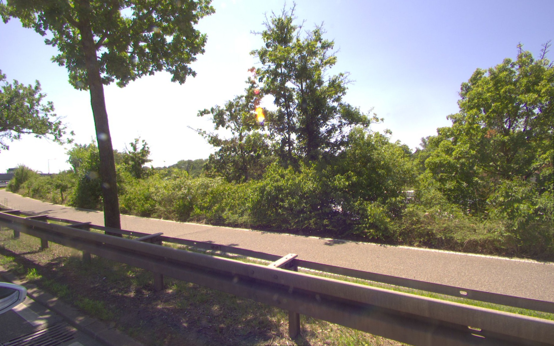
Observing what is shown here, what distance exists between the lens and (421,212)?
5.64 meters

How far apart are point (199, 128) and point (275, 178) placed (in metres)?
10.6

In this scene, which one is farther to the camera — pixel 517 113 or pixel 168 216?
pixel 168 216

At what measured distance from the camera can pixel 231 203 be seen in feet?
27.4

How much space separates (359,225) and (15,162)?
36526 mm

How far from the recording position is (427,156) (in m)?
6.46

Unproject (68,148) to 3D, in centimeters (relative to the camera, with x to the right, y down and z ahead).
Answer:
(-1281, -174, 1737)

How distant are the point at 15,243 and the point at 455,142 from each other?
36.8ft

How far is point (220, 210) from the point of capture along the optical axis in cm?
822

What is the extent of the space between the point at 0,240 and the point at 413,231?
29.4 ft

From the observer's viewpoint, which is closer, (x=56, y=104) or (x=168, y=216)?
(x=168, y=216)

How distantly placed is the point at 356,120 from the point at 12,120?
13937 mm

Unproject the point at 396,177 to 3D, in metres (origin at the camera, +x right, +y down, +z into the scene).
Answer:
(2.73, -0.03, 6.48)

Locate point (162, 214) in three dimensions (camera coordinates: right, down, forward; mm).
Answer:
(-3901, 1193, 9633)

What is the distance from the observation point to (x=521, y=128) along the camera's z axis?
7221 millimetres

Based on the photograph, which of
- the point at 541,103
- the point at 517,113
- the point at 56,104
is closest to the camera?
the point at 541,103

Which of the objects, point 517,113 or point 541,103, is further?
point 517,113

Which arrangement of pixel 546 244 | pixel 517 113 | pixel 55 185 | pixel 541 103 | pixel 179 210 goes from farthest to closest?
pixel 55 185
pixel 179 210
pixel 517 113
pixel 541 103
pixel 546 244

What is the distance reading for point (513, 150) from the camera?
7.55m

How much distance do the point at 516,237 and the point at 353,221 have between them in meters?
2.67

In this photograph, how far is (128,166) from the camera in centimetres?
1888

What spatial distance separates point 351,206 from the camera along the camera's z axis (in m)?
5.98

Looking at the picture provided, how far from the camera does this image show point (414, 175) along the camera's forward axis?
20.9 feet
